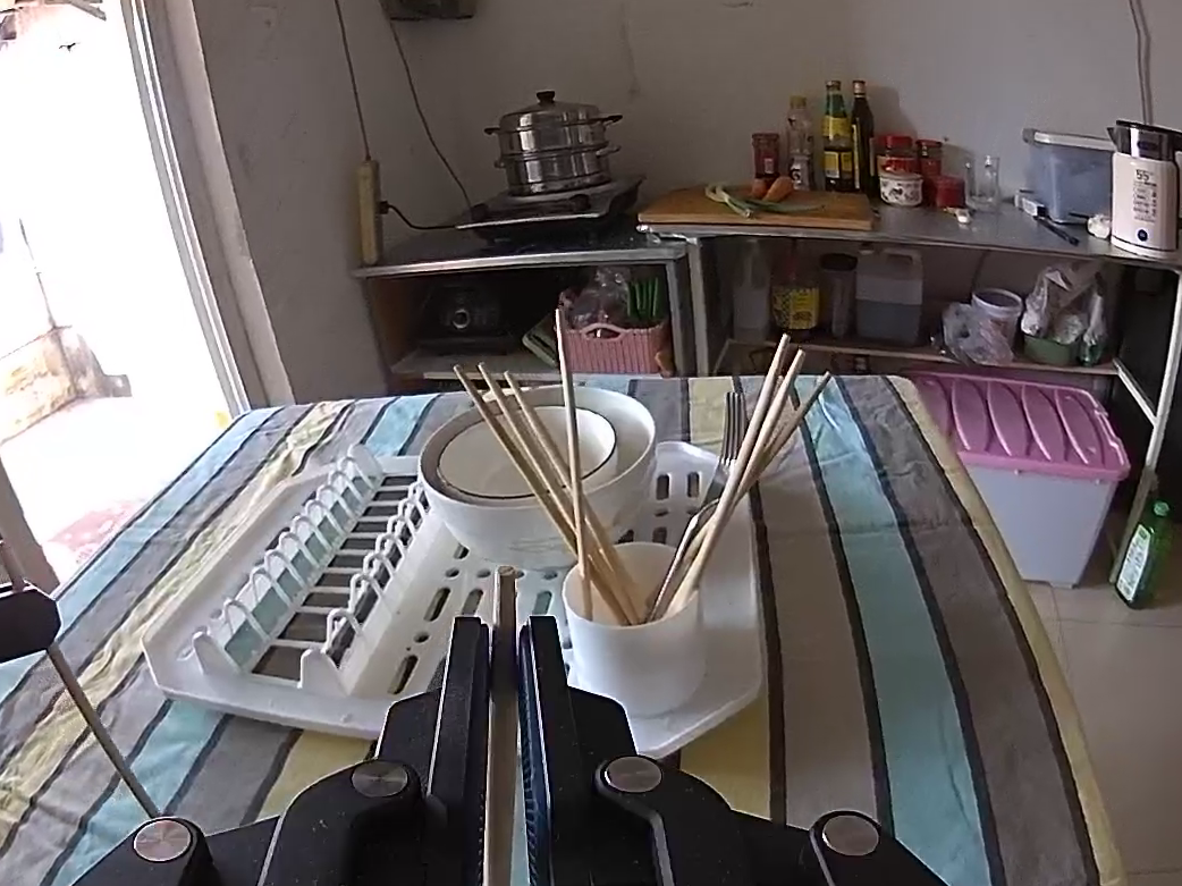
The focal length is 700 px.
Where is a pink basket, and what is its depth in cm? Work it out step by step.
Position in the image: (598, 351)
Endpoints: (568, 351), (670, 347)
Span in the image = sqrt((670 - 568)**2 + (351 - 347)**2) = 102 px
Physical span ~ 20.7 cm
Depth = focal length * physical span / span in the image = 700 * 20.7 / 102 = 142.1 cm
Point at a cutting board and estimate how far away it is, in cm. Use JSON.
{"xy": [685, 207], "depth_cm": 124.2}
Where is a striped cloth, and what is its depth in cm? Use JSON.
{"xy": [912, 703], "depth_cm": 29.7}
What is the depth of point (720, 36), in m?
1.330
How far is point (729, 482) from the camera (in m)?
0.299
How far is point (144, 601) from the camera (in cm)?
49.9
